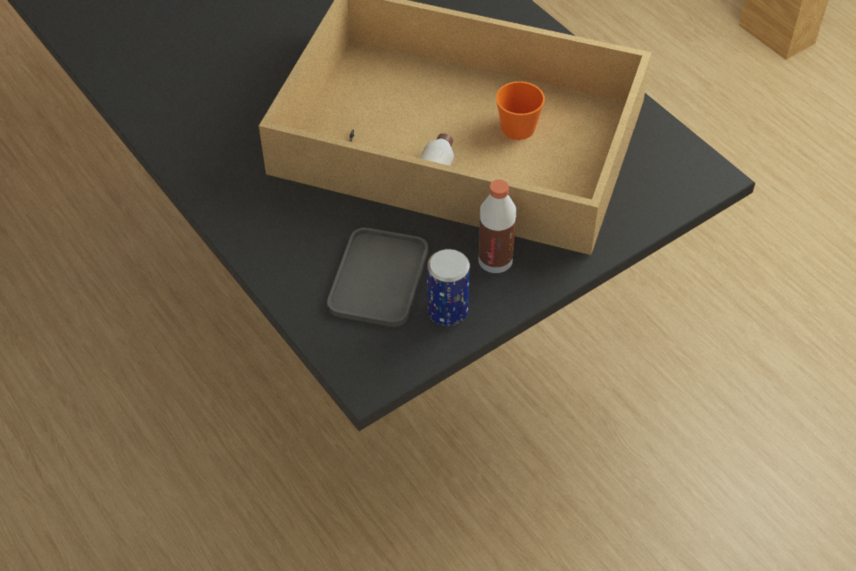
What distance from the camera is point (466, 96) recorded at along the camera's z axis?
2.411m

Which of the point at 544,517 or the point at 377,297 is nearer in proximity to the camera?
the point at 377,297

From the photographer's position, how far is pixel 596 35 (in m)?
3.450

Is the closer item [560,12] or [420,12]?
[420,12]

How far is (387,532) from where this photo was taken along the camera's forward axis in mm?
2517

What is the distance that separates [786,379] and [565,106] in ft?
2.689

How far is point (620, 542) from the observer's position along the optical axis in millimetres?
2501

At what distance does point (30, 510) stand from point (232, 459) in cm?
41.0

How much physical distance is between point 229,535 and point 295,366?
0.421 metres

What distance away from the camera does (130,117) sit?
238.6cm

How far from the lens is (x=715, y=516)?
99.80 inches

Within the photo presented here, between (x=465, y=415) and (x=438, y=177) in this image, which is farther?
(x=465, y=415)

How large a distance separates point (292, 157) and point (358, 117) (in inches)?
7.98

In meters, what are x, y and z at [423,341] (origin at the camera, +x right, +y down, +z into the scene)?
(-0.006, 0.090, 2.056)

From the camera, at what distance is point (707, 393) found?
107.06 inches

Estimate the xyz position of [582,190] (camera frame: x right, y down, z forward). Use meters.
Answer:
(0.274, -0.168, 2.258)

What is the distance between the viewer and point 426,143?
2.334m
